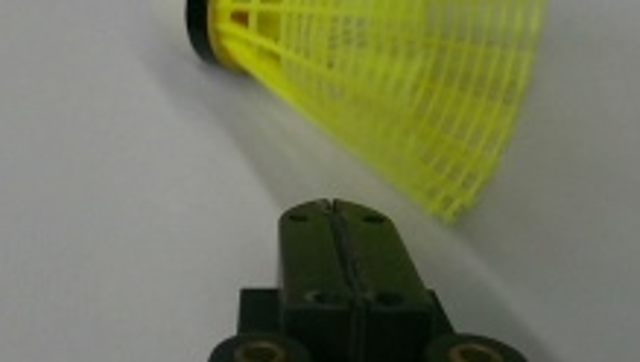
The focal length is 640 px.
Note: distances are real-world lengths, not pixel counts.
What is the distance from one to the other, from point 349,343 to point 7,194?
0.103m

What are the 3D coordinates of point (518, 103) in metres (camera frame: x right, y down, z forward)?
(0.041, -0.016, 0.138)

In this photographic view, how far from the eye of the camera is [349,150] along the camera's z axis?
0.140 meters

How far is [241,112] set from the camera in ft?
0.478

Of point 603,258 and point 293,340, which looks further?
point 603,258

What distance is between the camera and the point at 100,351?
0.412 feet

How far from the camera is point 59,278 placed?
133 mm

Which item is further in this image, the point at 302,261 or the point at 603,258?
the point at 603,258

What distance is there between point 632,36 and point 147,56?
110 mm

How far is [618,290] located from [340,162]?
5.9cm

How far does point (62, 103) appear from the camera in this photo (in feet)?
0.493

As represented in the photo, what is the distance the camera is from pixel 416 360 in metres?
0.074

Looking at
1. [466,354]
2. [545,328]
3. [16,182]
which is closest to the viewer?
[466,354]

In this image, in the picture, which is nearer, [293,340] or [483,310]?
[293,340]

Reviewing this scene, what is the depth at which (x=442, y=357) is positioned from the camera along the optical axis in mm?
70

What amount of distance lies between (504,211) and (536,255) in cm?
1.1

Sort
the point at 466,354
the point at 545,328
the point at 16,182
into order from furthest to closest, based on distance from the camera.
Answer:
the point at 16,182, the point at 545,328, the point at 466,354

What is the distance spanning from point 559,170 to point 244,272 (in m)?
0.068

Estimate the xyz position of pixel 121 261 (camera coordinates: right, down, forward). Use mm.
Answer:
(-43, 17, 133)

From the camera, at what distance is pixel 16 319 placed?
129mm

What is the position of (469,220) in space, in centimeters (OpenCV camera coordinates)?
(3.0, 0.8, 13.1)

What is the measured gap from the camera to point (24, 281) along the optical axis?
0.133 meters

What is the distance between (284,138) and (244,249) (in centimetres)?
2.7
